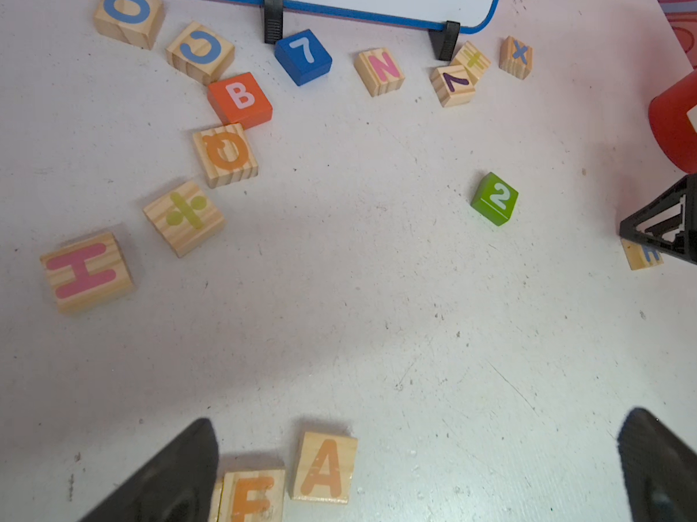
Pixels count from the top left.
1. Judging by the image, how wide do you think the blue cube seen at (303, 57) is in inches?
About 1.3in
